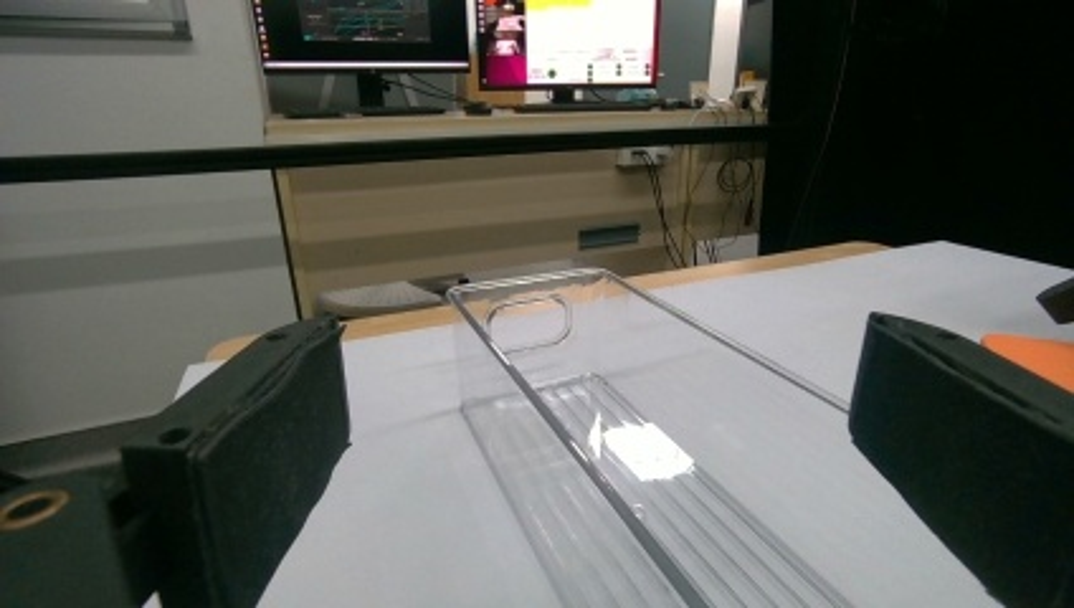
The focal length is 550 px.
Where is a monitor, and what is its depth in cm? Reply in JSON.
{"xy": [561, 46], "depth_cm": 182.8}
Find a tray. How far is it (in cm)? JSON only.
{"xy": [586, 361], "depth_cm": 35.3}
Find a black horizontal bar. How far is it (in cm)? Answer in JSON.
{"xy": [62, 168], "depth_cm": 88.3}
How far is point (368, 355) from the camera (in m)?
0.395
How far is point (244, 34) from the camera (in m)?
1.176
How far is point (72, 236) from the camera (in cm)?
117.3
